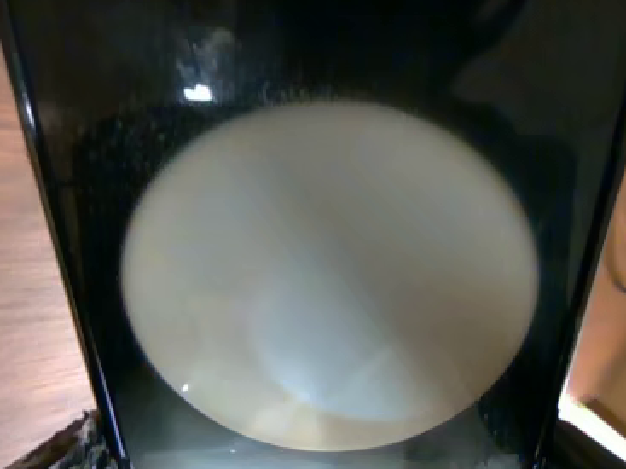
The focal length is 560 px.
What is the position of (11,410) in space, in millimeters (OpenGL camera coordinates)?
(-115, -67, -213)

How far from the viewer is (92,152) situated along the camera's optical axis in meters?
0.070

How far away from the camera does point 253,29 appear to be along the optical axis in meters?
0.064

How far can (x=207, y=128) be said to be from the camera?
0.069 meters

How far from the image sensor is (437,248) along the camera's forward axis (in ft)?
0.246

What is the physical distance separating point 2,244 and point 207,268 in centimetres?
13.5

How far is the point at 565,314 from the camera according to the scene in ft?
0.258

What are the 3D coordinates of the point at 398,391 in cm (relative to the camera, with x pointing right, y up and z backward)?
(1.3, -2.4, -8.5)

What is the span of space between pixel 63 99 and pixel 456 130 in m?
0.047

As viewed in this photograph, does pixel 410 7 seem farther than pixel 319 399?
No

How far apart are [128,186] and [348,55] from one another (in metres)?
0.032

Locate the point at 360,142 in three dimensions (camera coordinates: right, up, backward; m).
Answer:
(0.006, 0.011, -0.069)

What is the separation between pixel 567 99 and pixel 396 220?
1.00 inches

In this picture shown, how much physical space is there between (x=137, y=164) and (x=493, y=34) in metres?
0.046

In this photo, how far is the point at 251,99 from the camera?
0.067 meters

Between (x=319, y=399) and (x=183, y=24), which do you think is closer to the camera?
(x=183, y=24)

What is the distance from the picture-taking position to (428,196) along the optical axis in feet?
0.236

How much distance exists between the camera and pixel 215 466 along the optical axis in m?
0.091

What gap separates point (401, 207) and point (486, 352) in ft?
0.090

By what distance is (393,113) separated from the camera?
0.068 metres
